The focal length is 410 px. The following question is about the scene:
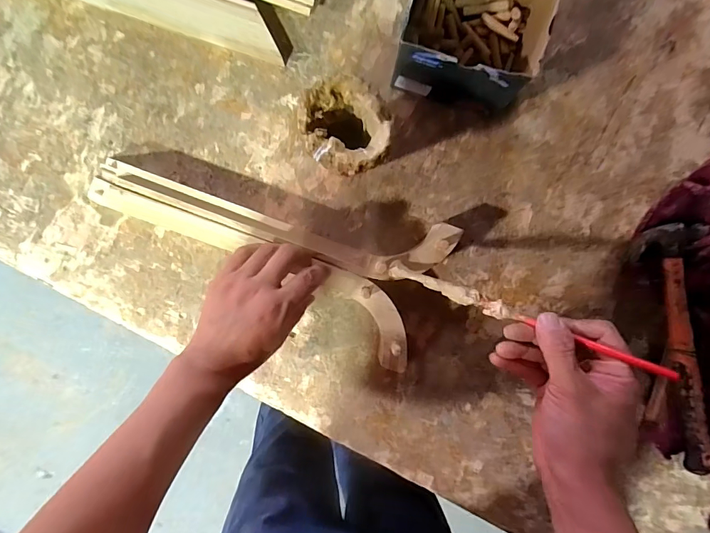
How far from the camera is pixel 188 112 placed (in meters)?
0.48

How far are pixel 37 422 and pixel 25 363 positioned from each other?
18.3 centimetres

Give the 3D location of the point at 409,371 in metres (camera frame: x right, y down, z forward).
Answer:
(0.066, 0.128, 0.507)

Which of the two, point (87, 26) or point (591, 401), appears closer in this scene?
point (591, 401)

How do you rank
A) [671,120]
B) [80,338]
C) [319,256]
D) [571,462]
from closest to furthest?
1. [571,462]
2. [319,256]
3. [671,120]
4. [80,338]

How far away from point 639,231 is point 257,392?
0.50 m

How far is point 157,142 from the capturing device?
19.06 inches

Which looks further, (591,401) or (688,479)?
(688,479)

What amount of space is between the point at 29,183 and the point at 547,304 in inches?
25.12

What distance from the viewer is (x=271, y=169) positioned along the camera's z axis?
0.49 meters

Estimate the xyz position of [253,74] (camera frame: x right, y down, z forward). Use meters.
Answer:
(-0.121, -0.227, 0.483)

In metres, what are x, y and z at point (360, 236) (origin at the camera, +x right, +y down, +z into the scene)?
(0.007, -0.036, 0.503)

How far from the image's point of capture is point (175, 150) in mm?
486

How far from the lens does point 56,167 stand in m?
0.48

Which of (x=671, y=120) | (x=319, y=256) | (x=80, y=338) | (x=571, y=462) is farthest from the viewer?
(x=80, y=338)

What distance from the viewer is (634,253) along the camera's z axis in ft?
1.56

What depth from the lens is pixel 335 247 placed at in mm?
465

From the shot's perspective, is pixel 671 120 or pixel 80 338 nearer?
pixel 671 120

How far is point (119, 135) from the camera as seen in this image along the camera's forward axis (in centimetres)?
48.1

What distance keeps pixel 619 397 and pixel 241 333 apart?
1.025 ft

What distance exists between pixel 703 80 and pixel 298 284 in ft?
1.74

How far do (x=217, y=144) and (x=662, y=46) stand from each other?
537 mm

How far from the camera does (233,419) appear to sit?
1.25 m
